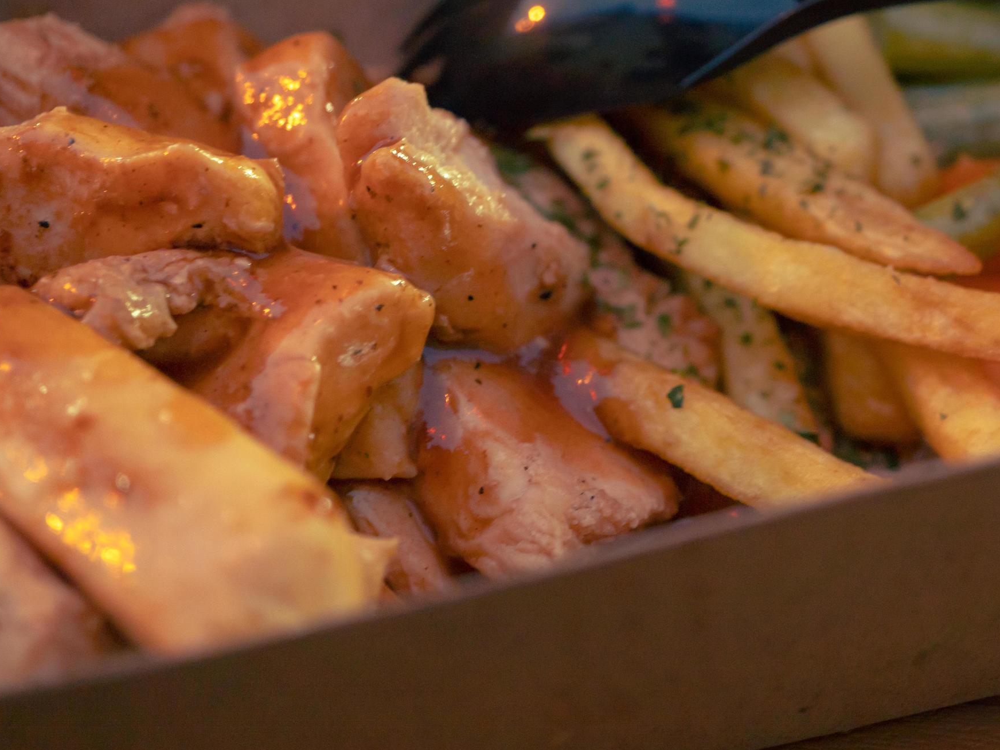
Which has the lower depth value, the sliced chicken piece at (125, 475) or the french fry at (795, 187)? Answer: Looks like the sliced chicken piece.
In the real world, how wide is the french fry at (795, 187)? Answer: Just about 1.1 centimeters.
